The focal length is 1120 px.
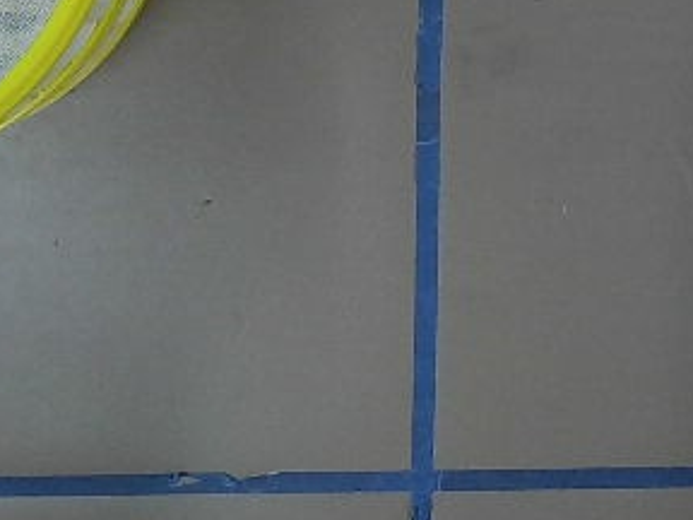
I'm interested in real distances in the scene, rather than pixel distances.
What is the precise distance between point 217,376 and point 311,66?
143 mm

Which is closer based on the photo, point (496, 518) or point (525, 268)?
point (525, 268)

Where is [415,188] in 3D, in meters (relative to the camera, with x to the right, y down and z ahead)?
(0.029, -0.030, 0.475)

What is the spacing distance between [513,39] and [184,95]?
0.139 m

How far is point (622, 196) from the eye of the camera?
1.564ft

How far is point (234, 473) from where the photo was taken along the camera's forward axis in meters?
0.511

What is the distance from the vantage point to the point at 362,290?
0.488 m

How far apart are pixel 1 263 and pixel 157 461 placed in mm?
111

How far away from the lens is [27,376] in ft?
1.627

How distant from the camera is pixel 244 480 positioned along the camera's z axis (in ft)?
1.679

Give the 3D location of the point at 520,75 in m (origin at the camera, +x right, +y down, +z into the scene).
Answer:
(0.073, -0.077, 0.461)

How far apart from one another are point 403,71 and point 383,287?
0.310ft

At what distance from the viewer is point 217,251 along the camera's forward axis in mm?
482

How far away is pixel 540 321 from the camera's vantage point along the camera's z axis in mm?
493

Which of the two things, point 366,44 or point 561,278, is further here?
point 561,278

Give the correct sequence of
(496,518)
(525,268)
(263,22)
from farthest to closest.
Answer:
(496,518), (525,268), (263,22)

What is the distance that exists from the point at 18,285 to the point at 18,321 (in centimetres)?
1.6

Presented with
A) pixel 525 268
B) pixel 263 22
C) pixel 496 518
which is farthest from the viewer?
pixel 496 518

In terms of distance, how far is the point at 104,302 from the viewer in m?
0.487

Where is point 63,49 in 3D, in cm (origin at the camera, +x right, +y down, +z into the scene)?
(-8.6, -6.4, 33.9)

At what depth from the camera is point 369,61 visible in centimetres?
45.9

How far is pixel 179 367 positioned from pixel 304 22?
160mm
